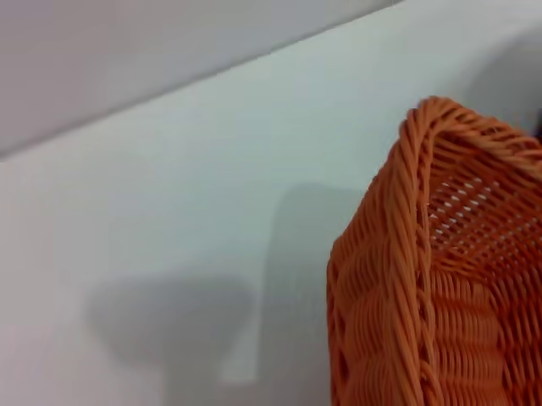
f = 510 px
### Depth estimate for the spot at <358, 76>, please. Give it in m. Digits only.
0.485

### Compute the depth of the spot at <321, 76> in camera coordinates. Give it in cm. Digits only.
48.1

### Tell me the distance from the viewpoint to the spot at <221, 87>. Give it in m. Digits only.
0.464

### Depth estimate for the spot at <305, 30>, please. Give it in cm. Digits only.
49.3

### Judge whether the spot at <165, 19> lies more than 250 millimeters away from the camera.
Yes.

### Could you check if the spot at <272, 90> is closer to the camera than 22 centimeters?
No.

